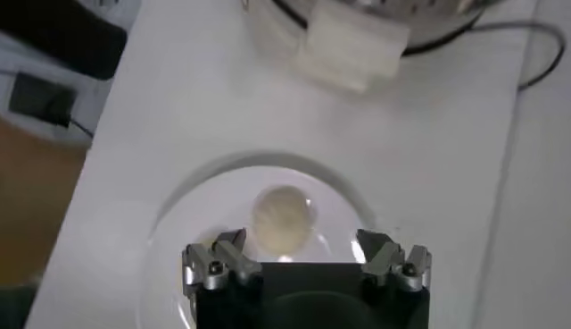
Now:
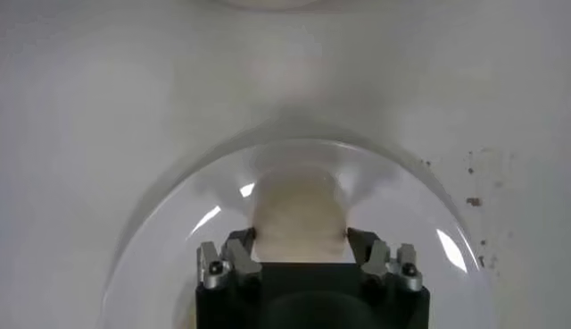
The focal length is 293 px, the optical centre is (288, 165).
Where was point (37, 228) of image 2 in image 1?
[127, 171]
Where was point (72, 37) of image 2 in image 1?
[182, 53]
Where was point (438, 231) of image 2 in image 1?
hidden
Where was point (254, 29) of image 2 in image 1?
[301, 81]
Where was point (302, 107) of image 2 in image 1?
[318, 141]
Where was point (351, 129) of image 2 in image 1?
[346, 165]
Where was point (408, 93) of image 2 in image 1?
[390, 152]
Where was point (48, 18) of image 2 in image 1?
[170, 36]
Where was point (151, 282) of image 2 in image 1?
[190, 226]
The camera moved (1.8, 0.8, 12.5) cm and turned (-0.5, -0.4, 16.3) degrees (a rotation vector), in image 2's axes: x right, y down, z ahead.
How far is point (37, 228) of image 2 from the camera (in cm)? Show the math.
In image 1: (127, 171)
Lens distortion: small
With the camera's turn undone = (127, 171) rotated by (0.5, 0.4, -16.3) degrees = (138, 213)
Shift in x = 138 - 37 = 101 px
Pixels from centre = 138 - 288 = -150 px
Depth = (focal length * move right - pixels from centre * move ahead) / shift = (293 * 1.8 - (-150) * 12.5) / 101 = (527.4 - (-1875)) / 101 = 2402.4 / 101 = 23.8 cm
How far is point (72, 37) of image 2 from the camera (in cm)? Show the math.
In image 1: (182, 53)
Lens distortion: small
With the camera's turn undone = (182, 53) rotated by (0.5, 0.4, -16.3) degrees = (156, 84)
Shift in x = 156 - 72 = 84 px
Pixels from centre = 156 - 288 = -132 px
Depth = (focal length * move right - pixels from centre * move ahead) / shift = (293 * 1.8 - (-132) * 12.5) / 84 = (527.4 - (-1650)) / 84 = 2177.4 / 84 = 25.9 cm
